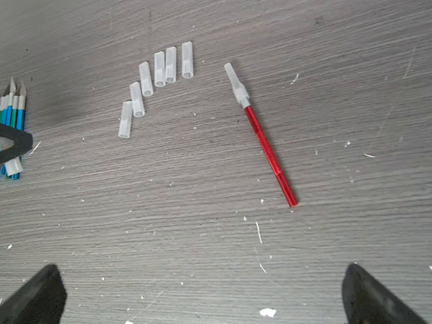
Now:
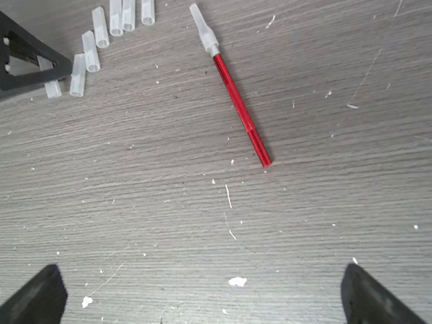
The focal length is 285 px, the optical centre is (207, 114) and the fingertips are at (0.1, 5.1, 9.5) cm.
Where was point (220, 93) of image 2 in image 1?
[250, 139]
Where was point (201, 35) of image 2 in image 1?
[233, 89]
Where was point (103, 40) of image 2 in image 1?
[148, 90]
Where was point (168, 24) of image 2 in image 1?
[205, 78]
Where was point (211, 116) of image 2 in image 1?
[243, 159]
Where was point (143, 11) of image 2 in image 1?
[183, 67]
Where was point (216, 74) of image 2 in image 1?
[247, 123]
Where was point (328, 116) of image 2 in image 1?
[348, 164]
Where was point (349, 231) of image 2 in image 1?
[370, 269]
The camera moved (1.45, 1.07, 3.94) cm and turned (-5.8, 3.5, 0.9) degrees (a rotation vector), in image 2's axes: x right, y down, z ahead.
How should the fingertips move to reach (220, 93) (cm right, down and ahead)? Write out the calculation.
In image 1: (250, 139)
Lens distortion: small, but non-square pixels can throw off triangulation
Depth ≈ 24.2 cm
Right of the camera = (x − centre x) × depth ÷ focal length = (220 − 207) × 24.2 ÷ 285 = 1.1 cm
Down from the camera = (y − centre y) × depth ÷ focal length = (93 − 114) × 24.2 ÷ 285 = -1.8 cm
Offset = (right, down, depth) − fingertips = (1.1, -1.8, 24.2) − (0.1, 5.1, 9.5) = (1.0, -6.9, 14.7) cm
Between the fingers? no
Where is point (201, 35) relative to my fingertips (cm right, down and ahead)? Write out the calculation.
In image 1: (233, 89)
Lens distortion: small, but non-square pixels can throw off triangulation
Depth ≈ 24.8 cm
Right of the camera ≈ -0.5 cm
Down from the camera ≈ -6.4 cm
Offset = (right, down, depth) − fingertips = (-0.5, -6.4, 24.8) − (0.1, 5.1, 9.5) = (-0.6, -11.5, 15.3) cm
Between the fingers? no
